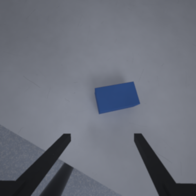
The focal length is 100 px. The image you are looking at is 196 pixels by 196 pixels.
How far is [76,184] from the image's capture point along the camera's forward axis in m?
0.902

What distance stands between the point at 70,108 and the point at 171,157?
9.28 inches

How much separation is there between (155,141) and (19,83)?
1.033ft

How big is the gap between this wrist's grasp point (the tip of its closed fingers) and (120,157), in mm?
114

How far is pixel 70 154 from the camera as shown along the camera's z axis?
204mm

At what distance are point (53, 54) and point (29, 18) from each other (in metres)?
0.117

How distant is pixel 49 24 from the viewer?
27.4 centimetres

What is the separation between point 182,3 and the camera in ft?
1.043

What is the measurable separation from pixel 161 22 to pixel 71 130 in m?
0.386

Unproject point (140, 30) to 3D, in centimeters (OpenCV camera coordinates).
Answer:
(12.0, -19.0, 28.3)

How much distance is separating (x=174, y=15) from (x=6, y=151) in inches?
54.81

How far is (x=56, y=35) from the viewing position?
10.52 inches

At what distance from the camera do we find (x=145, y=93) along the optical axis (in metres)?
0.238

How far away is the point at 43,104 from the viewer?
0.225m

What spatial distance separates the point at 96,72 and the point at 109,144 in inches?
6.38

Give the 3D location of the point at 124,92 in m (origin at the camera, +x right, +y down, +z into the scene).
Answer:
(0.053, -0.010, 0.196)

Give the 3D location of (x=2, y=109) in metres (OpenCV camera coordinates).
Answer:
(-0.185, 0.023, 0.220)

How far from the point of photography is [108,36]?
0.273 meters

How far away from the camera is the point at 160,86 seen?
9.61 inches
